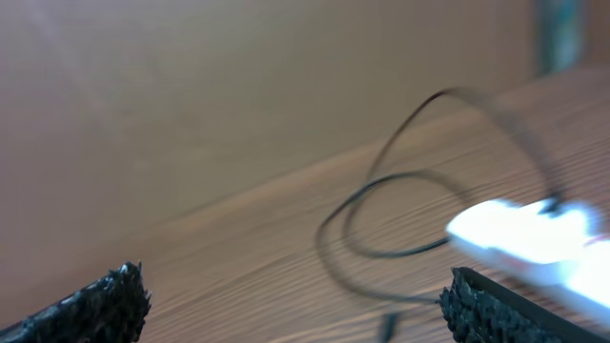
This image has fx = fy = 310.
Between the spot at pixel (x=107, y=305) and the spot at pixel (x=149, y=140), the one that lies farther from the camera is the spot at pixel (x=149, y=140).
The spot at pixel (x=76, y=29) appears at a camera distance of 20.7 inches.
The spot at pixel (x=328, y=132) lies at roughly 24.6 inches from the camera.
